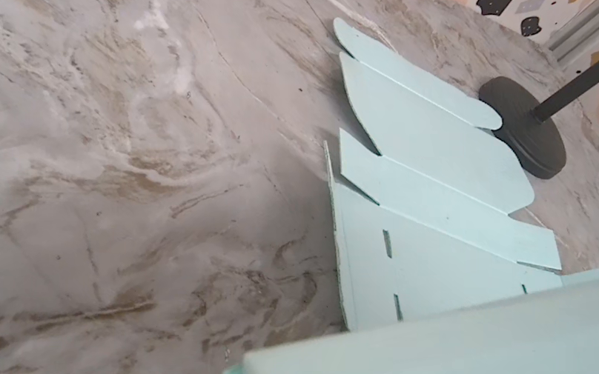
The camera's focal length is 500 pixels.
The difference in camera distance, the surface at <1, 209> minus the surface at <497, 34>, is -49.8 cm.
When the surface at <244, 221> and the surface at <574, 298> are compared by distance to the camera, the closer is the surface at <574, 298>.
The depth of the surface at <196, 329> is 22.0 cm.
